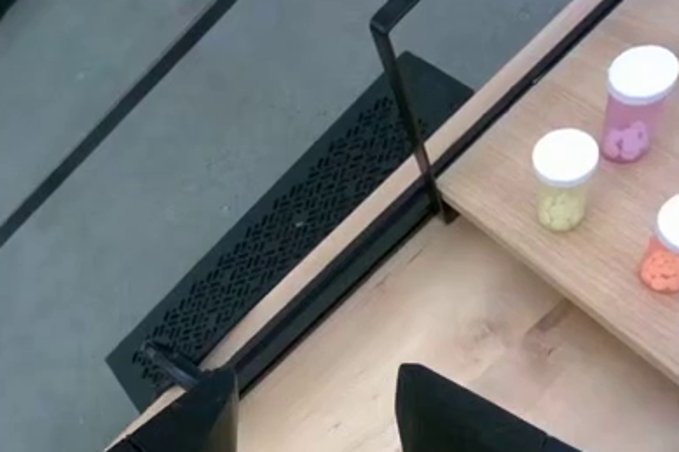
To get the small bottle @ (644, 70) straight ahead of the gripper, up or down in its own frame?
up
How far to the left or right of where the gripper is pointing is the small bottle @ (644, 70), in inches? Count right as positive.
6.2
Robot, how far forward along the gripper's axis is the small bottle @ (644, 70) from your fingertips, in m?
0.168
